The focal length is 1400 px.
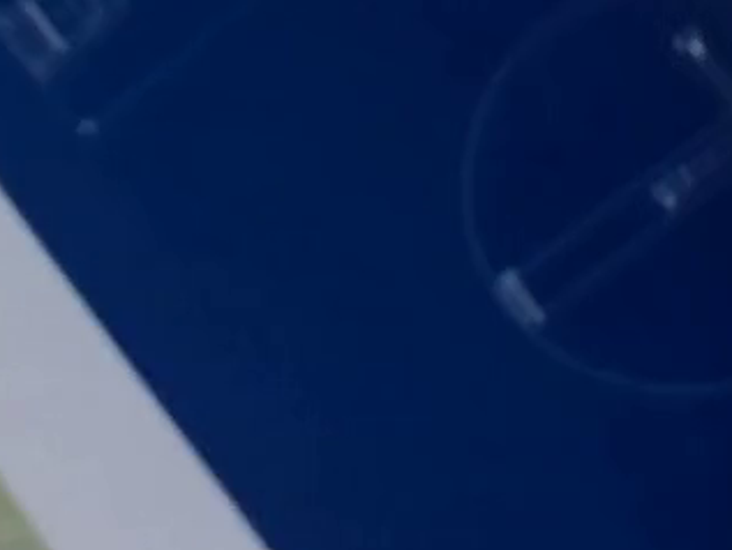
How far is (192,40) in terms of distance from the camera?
0.470 ft

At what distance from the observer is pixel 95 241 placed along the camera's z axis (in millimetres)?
144

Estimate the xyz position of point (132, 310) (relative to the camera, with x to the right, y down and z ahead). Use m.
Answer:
(-0.024, 0.004, 0.143)

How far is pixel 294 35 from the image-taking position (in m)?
0.14

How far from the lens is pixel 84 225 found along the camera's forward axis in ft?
0.47

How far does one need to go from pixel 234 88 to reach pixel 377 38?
0.051 feet

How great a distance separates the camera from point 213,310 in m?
0.14

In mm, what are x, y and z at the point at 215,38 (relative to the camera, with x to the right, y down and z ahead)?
(-15, -24, 143)

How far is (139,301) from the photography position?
14.3 centimetres

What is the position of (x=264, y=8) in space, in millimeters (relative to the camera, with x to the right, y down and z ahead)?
(-10, -27, 142)

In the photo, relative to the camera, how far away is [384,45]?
0.14 metres

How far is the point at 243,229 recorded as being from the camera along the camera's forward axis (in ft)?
0.46

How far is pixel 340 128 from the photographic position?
0.14 m
